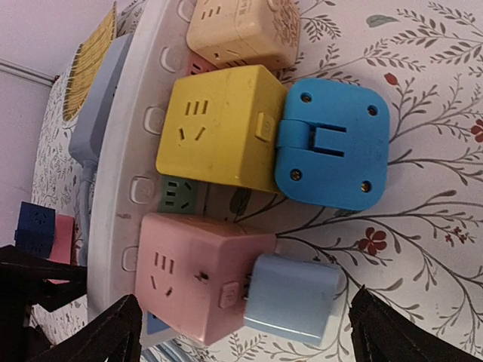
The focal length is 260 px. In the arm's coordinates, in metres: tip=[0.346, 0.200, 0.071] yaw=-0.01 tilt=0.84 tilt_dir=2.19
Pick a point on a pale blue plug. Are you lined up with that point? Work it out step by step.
Pale blue plug: pixel (290, 298)
Spot straight below the gripper: (274, 297)
Error right in the image ≈ 0.007 m
Error up in the image ≈ -0.001 m
Image right, in the arm's axes = (cos(yaw), sin(yaw)) = (cos(-0.01), sin(-0.01)) = (1.000, -0.010)
Image up, in the arm's axes = (-sin(yaw), cos(yaw)) = (0.010, 1.000)
Move = error right × image right + error up × image up = 0.007 × (1.000, -0.010) + (-0.001) × (0.010, 1.000) = (0.007, -0.001) m
Goal = tip + move = (0.346, 0.200) + (0.007, -0.001) = (0.353, 0.199) m
Distance to move = √(0.007² + (-0.001)²) = 0.007 m
Lined up (within 0.02 m)? 0.007 < 0.02, so yes
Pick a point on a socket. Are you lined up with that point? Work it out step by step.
Socket: pixel (124, 151)
Spot straight below the gripper: (274, 297)
Error right in the image ≈ -0.065 m
Error up in the image ≈ 0.075 m
Image right, in the arm's axes = (cos(yaw), sin(yaw)) = (cos(-0.01), sin(-0.01)) = (1.000, -0.010)
Image up, in the arm's axes = (-sin(yaw), cos(yaw)) = (0.010, 1.000)
Move = error right × image right + error up × image up = -0.065 × (1.000, -0.010) + 0.075 × (0.010, 1.000) = (-0.064, 0.076) m
Goal = tip + move = (0.346, 0.200) + (-0.064, 0.076) = (0.282, 0.276) m
Distance to move = √((-0.064)² + 0.076²) = 0.099 m
Lined up (within 0.02 m)? 0.099 ≥ 0.02, so no
